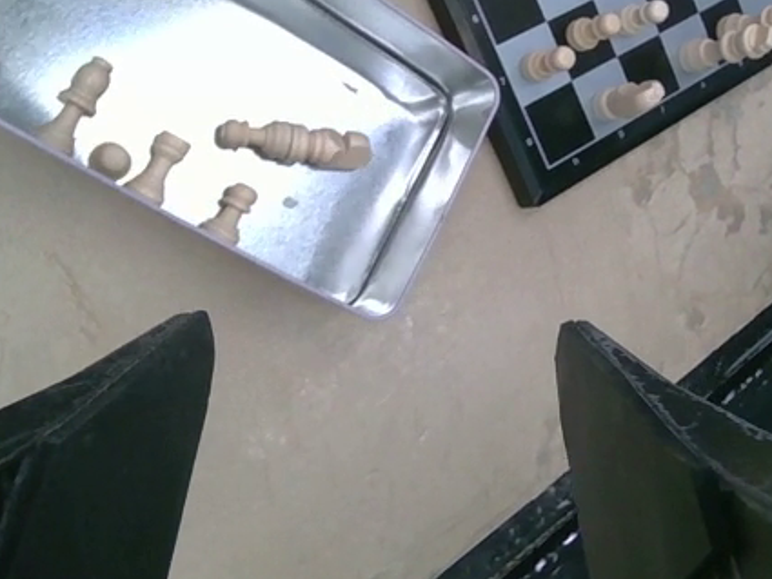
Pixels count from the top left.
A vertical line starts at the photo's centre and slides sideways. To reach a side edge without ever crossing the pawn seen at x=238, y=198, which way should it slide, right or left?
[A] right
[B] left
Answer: A
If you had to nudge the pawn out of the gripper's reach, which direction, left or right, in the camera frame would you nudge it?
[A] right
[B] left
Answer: B
